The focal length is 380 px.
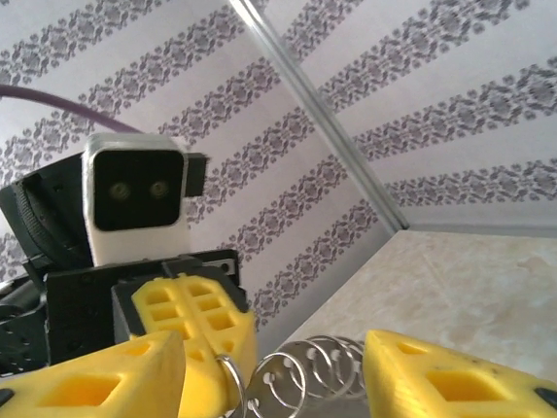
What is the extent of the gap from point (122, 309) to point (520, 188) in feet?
2.077

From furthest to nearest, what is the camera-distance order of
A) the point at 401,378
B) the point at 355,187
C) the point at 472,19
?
the point at 355,187, the point at 472,19, the point at 401,378

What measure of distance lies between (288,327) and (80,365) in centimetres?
81.0

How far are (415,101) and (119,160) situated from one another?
597mm

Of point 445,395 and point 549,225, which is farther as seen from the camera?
point 549,225

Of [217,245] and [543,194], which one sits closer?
[543,194]

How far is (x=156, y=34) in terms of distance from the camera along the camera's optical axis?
2.540 ft

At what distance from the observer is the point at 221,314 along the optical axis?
6.27 inches

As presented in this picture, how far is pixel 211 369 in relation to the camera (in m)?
0.129

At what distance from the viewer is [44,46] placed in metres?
0.705

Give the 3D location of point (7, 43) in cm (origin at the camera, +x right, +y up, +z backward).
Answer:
(-49.9, 30.5, -68.5)

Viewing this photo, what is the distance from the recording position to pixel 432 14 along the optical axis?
52.5cm

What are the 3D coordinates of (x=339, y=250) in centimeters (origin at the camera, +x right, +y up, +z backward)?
(14.4, -9.7, -90.7)

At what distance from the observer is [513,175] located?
596 millimetres

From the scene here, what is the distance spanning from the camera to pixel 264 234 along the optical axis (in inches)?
33.48

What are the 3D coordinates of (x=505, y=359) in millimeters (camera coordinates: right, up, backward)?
(260, -172, -439)

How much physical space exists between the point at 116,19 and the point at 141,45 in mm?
66

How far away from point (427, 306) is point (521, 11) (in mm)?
419

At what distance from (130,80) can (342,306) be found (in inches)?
24.54

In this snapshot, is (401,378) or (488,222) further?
(488,222)

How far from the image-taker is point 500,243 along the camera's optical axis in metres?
0.618

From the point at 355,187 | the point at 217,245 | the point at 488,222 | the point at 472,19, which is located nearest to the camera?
the point at 472,19

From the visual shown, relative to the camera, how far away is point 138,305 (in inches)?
6.10
